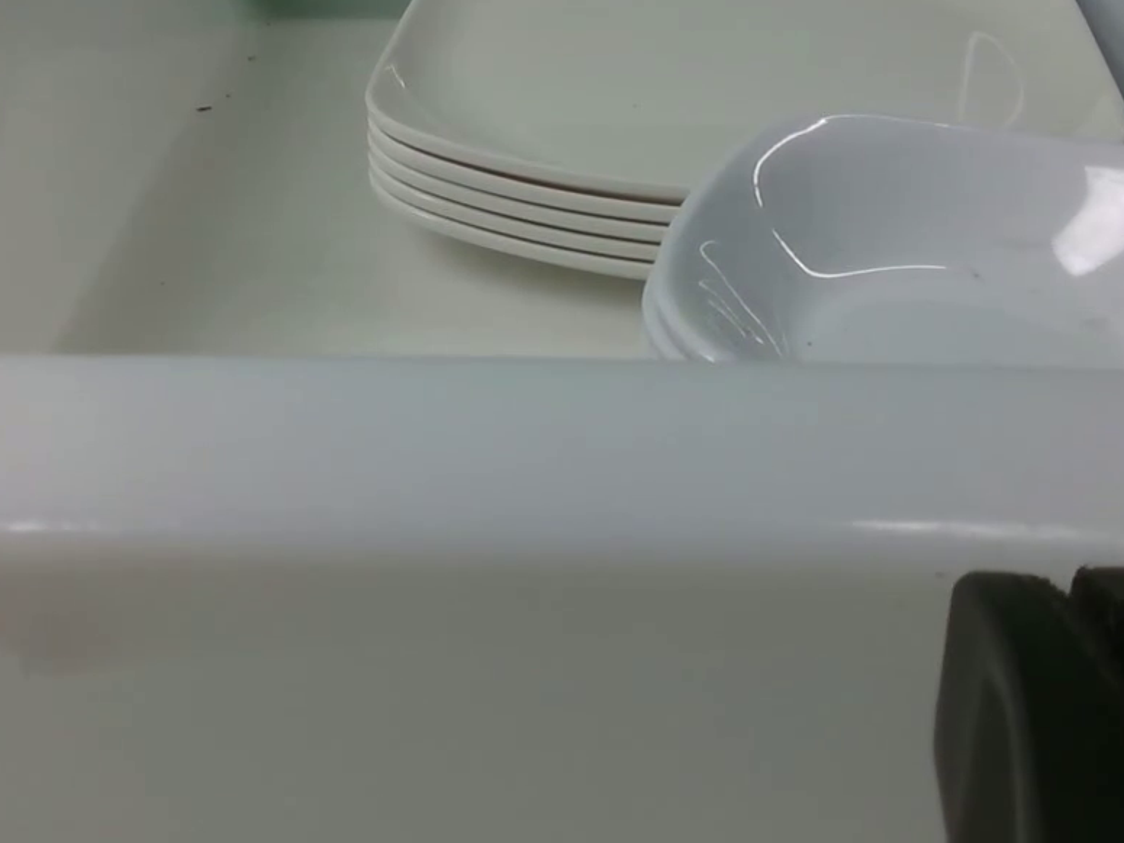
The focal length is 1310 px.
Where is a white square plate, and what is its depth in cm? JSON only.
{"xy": [627, 32], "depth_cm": 50.0}
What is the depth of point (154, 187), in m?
0.486
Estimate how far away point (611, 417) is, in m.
0.140
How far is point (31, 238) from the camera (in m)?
0.403
